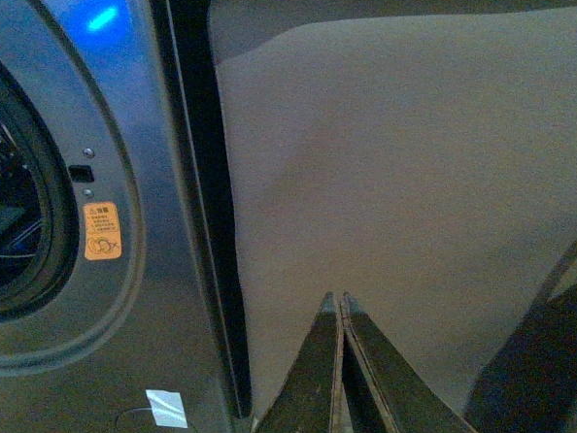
sensor-to-point at (x=345, y=168) distance	309 millimetres.
the point at (x=189, y=268) camera depth	358 millimetres.
the point at (x=218, y=143) distance from viewpoint	340 millimetres.
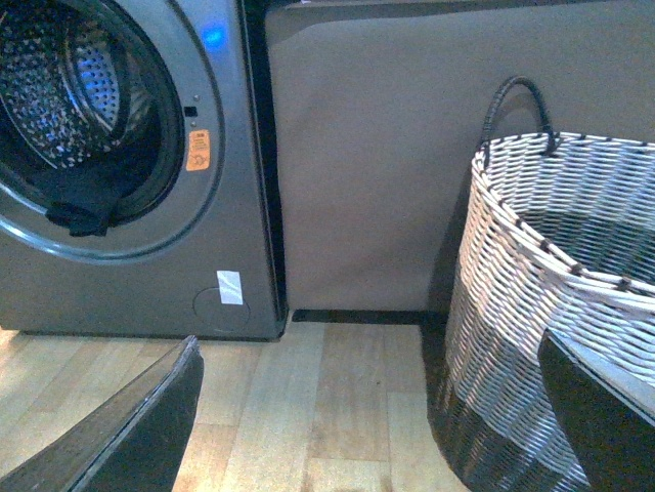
sensor-to-point at (x=255, y=88) distance	590 millimetres.
the point at (x=575, y=204) camera depth	630 millimetres.
the point at (x=282, y=376) distance from viewpoint	775 millimetres.
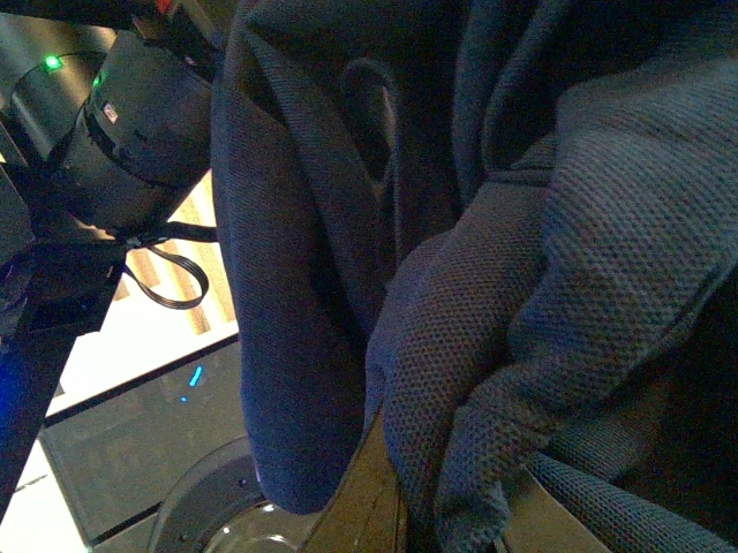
sensor-to-point at (x=480, y=96) distance	90 millimetres.
the point at (x=236, y=99) camera depth	118 millimetres.
the point at (x=296, y=104) distance from viewpoint	115 millimetres.
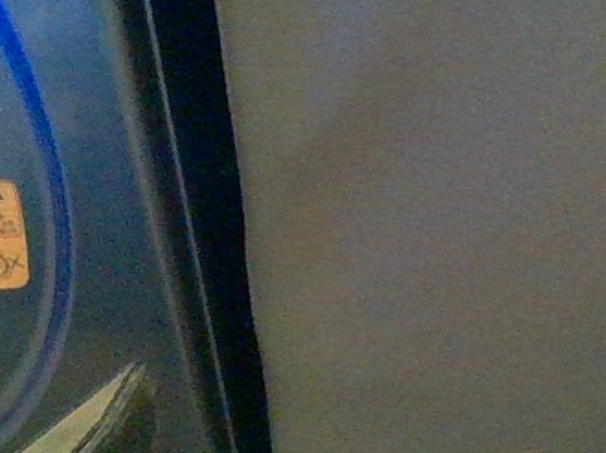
sensor-to-point at (x=162, y=61) distance	314 millimetres.
the point at (x=309, y=59) camera depth	304 millimetres.
the point at (x=434, y=321) distance from viewpoint	361 millimetres.
